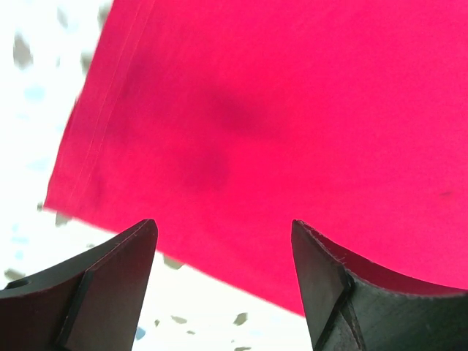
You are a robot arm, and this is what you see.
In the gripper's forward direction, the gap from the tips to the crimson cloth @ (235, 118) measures 85 millimetres.
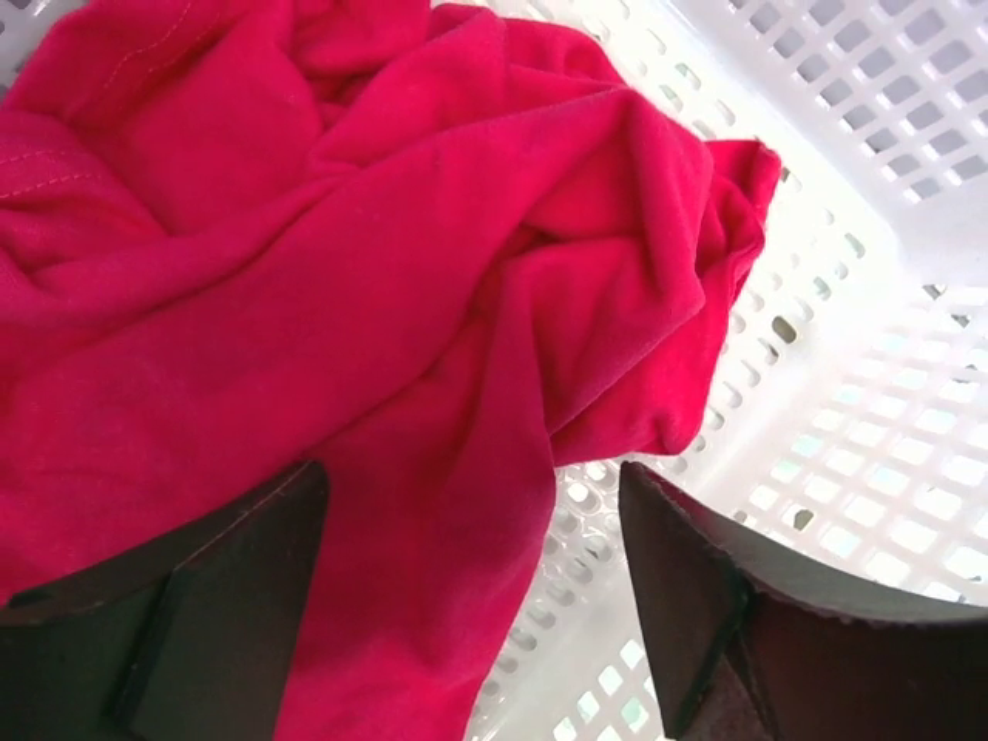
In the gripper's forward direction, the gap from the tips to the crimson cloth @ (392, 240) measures 31 millimetres.
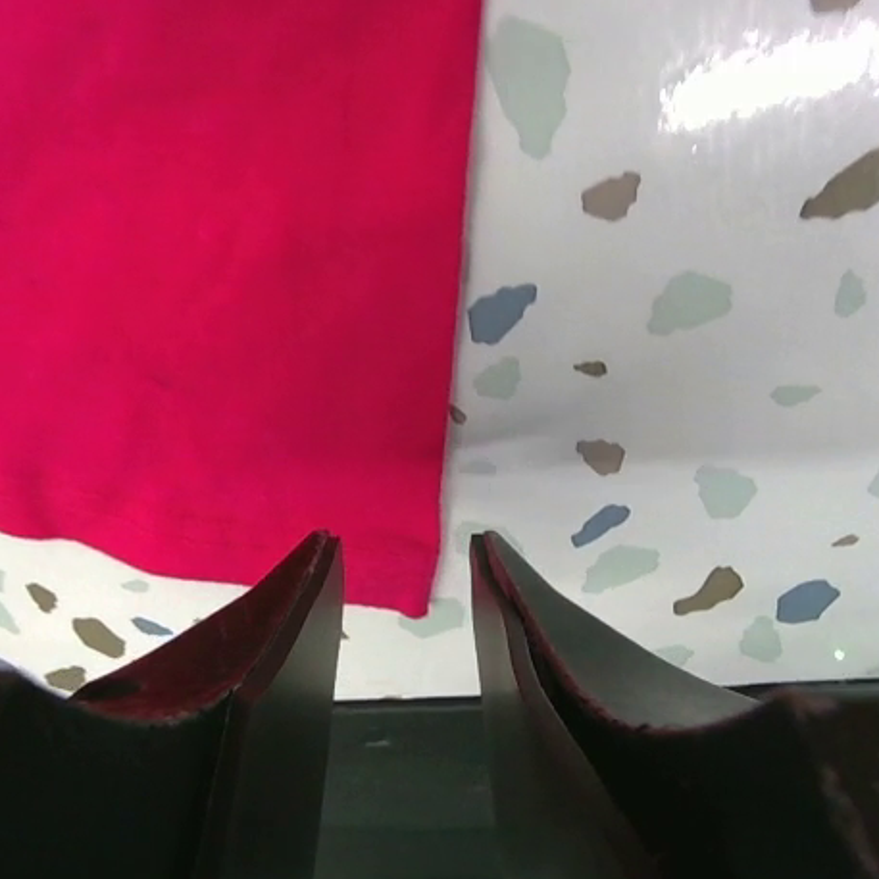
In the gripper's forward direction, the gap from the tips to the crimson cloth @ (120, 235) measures 42 millimetres.
